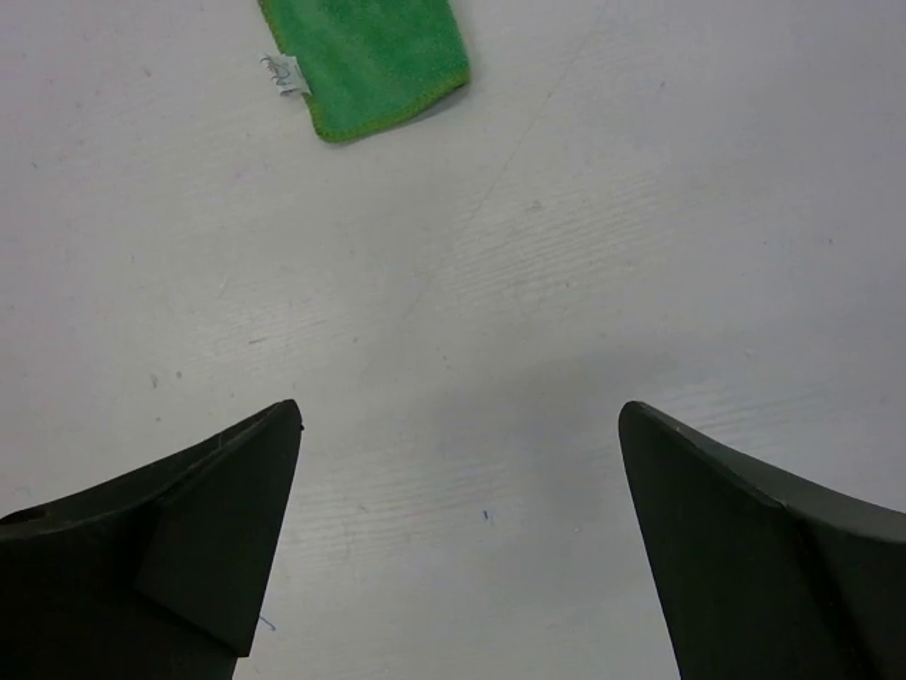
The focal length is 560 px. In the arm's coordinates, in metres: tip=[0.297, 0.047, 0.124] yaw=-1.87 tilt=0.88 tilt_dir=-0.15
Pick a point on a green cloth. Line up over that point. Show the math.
Green cloth: at (378, 60)
Going straight down, the gripper lands at: (505, 385)
Error right in the image ≈ -0.057 m
Error up in the image ≈ 0.150 m
Image right, in the arm's axes = (cos(yaw), sin(yaw)) = (cos(-1.87), sin(-1.87)) = (-0.295, -0.956)
Image up, in the arm's axes = (-sin(yaw), cos(yaw)) = (0.956, -0.295)
Move = error right · image right + error up · image up = -0.057 · (-0.295, -0.956) + 0.150 · (0.956, -0.295) = (0.160, 0.010) m
Target = tip + move = (0.297, 0.047) + (0.160, 0.010) = (0.457, 0.057) m
Length of the move = √(0.160² + 0.010²) = 0.160 m
Lined up before moving (within 0.02 m)? 0.160 ≥ 0.02, so no
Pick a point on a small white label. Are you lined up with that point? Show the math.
Small white label: at (285, 70)
Going straight down, the gripper lands at: (505, 385)
Error right in the image ≈ -0.105 m
Error up in the image ≈ 0.152 m
Image right, in the arm's axes = (cos(yaw), sin(yaw)) = (cos(-1.87), sin(-1.87)) = (-0.295, -0.956)
Image up, in the arm's axes = (-sin(yaw), cos(yaw)) = (0.956, -0.295)
Move = error right · image right + error up · image up = -0.105 · (-0.295, -0.956) + 0.152 · (0.956, -0.295) = (0.176, 0.056) m
Target = tip + move = (0.297, 0.047) + (0.176, 0.056) = (0.473, 0.103) m
Length of the move = √(0.176² + 0.056²) = 0.185 m
Lined up (within 0.02 m)? 0.185 ≥ 0.02, so no
